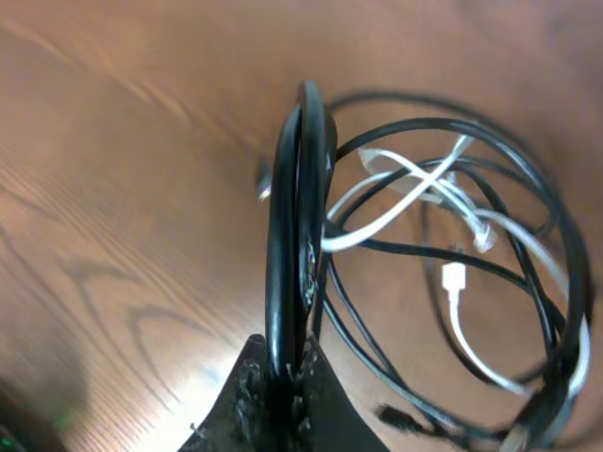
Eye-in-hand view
Input: Compute the depth of point x=219, y=335 in camera coordinates. (in centimetres) Return JSON.
Output: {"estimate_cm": 40.0}
Input: Determine whether point x=235, y=43 is positioned at a distance of less than 90 cm from the camera. Return JSON.
Output: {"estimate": true}
Input: how far away is point x=392, y=255 from the camera in this shot
(in centimetres) Return JSON.
Output: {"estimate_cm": 38.8}
Input: Give me the range from the camera to point x=461, y=80. (in centimetres) Return JSON.
Output: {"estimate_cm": 41.4}
Input: How far from point x=235, y=43 is point x=510, y=377 (centimetres)? Return JSON.
Output: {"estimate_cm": 44.3}
Input: Say which is more distant from the camera: point x=510, y=377 or point x=99, y=408. Return JSON.
Output: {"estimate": "point x=99, y=408"}
